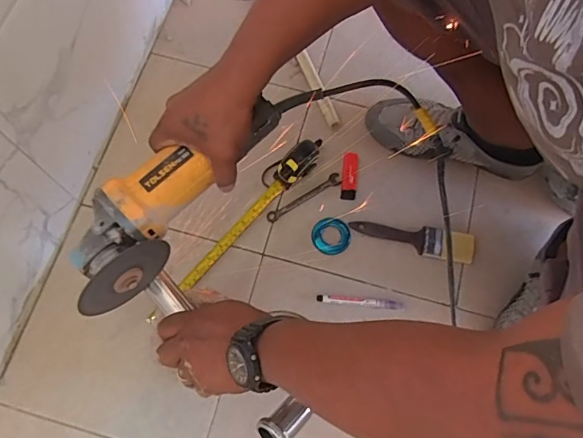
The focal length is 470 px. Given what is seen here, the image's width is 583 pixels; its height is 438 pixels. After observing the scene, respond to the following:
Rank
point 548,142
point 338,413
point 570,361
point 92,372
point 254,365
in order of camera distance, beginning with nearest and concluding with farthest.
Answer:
point 570,361
point 338,413
point 548,142
point 254,365
point 92,372

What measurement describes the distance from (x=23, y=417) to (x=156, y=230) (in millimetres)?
382

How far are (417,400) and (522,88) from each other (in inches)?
10.33

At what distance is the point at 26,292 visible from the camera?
66.3cm

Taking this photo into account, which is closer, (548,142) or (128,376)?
(548,142)

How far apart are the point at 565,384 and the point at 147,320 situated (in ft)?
1.896

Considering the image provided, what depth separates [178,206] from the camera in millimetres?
483

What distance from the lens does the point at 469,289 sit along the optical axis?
28.17 inches

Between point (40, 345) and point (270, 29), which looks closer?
point (270, 29)

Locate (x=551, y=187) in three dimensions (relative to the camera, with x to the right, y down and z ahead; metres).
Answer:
(0.421, -0.050, 0.757)

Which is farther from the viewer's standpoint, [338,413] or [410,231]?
[410,231]

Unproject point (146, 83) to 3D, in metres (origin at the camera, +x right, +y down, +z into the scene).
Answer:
(-0.249, -0.233, 0.805)

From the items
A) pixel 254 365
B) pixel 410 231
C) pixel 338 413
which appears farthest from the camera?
pixel 410 231

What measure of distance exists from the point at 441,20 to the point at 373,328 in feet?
1.225

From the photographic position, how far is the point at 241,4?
88.4cm

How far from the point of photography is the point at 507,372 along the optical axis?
0.737 ft

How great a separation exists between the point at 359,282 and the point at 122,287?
0.371 meters

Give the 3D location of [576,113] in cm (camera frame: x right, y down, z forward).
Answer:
(18.9, -7.0, 31.1)

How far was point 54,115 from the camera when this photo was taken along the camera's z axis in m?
0.625

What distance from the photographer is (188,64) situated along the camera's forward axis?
2.710 ft

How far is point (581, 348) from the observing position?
0.202m

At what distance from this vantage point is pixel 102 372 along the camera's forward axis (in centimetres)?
65.9

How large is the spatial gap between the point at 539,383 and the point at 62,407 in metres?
0.636
